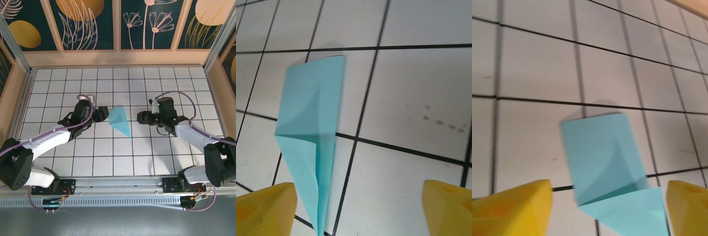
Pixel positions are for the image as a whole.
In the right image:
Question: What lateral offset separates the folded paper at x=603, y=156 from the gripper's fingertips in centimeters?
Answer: 0.6 cm left

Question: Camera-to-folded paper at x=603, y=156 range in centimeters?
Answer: 24.1 cm

